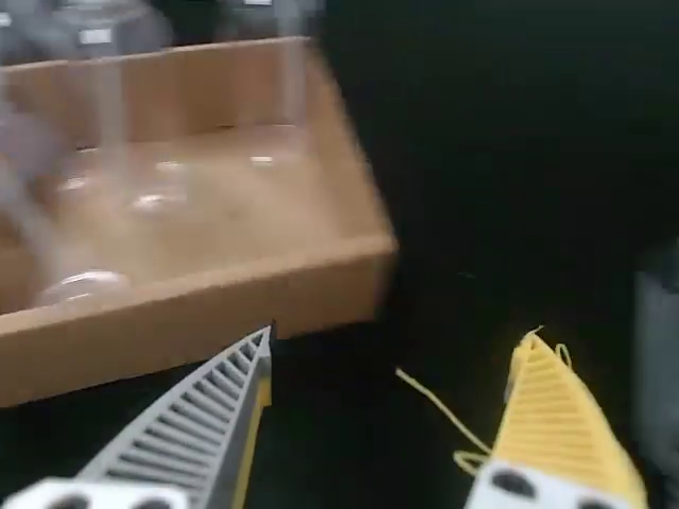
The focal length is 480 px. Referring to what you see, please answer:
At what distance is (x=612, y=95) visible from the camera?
367 millimetres

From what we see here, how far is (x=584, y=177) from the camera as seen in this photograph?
30.7 cm

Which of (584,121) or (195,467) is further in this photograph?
(584,121)

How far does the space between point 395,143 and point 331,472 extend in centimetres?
23.0

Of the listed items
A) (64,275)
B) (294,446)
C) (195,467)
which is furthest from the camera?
(64,275)

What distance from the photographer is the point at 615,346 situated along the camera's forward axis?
222 mm

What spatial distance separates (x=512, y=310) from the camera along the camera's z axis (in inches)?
9.44

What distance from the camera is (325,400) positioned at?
0.690 feet

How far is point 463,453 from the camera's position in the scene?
193 mm

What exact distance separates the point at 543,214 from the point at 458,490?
17.1 centimetres

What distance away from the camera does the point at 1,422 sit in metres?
0.22

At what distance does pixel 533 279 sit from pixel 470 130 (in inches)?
5.57

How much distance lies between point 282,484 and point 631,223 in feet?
0.77

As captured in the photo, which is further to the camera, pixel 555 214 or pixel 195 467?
pixel 555 214

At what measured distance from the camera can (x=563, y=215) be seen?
0.28m

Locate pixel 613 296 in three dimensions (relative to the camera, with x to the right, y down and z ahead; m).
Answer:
(0.137, 0.022, 0.241)

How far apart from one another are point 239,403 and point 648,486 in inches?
6.73

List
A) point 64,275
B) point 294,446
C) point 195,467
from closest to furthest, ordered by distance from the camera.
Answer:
1. point 195,467
2. point 294,446
3. point 64,275

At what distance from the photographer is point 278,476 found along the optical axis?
0.624ft

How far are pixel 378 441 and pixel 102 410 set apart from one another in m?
0.12

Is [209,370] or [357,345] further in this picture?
[357,345]

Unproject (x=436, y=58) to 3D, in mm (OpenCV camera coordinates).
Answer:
(86, -171, 424)

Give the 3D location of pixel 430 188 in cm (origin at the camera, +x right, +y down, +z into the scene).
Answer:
(5.9, -4.2, 30.9)
